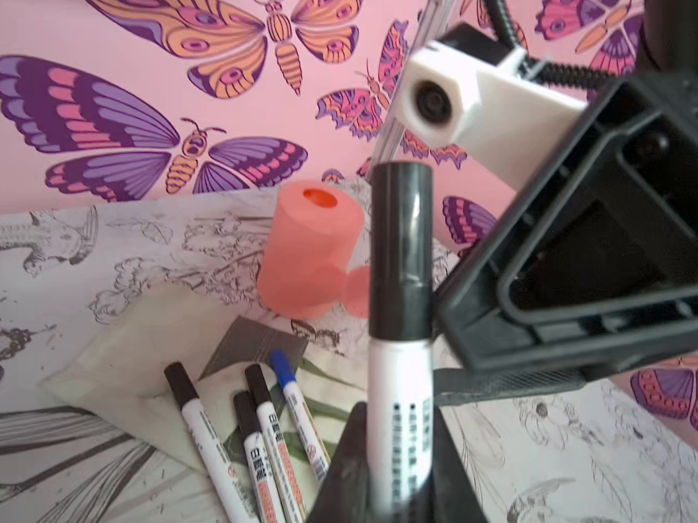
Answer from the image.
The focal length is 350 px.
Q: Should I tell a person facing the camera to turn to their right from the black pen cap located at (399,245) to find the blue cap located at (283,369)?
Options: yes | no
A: yes
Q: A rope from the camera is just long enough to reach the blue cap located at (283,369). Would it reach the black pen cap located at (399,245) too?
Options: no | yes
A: yes
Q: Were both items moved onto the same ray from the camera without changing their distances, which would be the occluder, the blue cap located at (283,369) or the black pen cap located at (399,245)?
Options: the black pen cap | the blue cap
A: the black pen cap
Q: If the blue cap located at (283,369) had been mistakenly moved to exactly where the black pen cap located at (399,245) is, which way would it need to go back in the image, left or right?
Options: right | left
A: left
